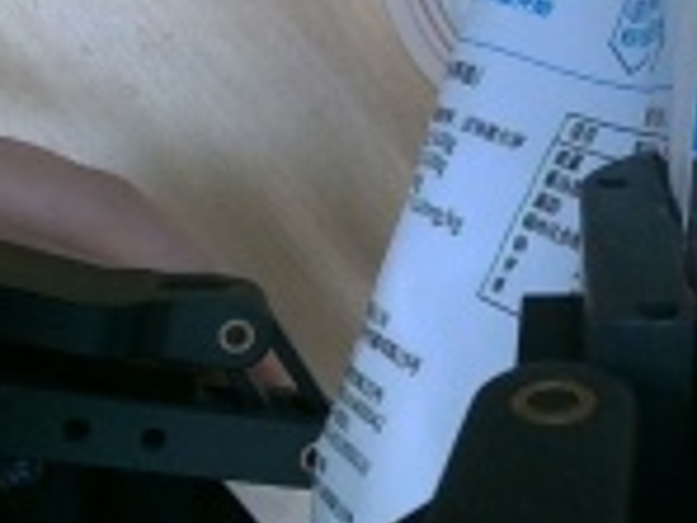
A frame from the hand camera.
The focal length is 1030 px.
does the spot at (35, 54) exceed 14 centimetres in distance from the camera Yep
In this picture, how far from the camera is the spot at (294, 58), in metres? Somewhere near 0.281 metres.
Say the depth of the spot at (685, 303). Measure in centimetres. The depth is 8.0 centimetres.
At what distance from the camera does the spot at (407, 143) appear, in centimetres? Roughly 27.6 centimetres.
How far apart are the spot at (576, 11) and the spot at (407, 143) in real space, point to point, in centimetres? Close to 14.2 centimetres.
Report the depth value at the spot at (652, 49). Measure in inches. Roughly 5.0 inches from the viewpoint.
